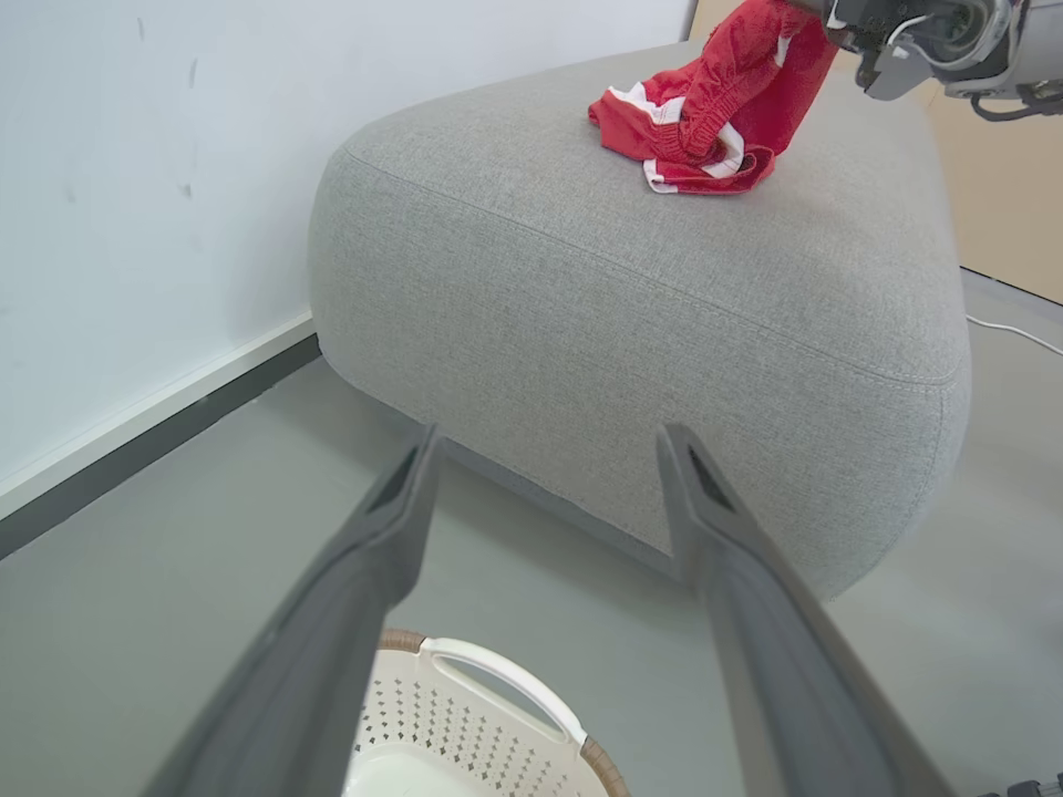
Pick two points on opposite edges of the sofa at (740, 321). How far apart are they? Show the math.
Actual size ≈ 52.3 cm
Edge pixels: (310, 222), (972, 375)
Apparent size = √((972 − 310)² + (375 − 222)²) = 679 px
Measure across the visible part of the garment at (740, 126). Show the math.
Actual size ≈ 9.6 cm
Edge pixels: (697, 59), (770, 172)
Apparent size = √((770 − 697)² + (172 − 59)²) = 135 px
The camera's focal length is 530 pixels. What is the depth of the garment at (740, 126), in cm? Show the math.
Distance from the camera = focal length × actual size ÷ apparent size = 530 × 9.6 ÷ 135 = 37.7 cm
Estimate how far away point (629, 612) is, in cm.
52.2
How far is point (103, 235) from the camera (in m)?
0.416
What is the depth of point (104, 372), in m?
0.464
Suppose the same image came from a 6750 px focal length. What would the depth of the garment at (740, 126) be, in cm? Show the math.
Distance from the camera = focal length × actual size ÷ apparent size = 6750 × 9.6 ÷ 135 = 480.0 cm
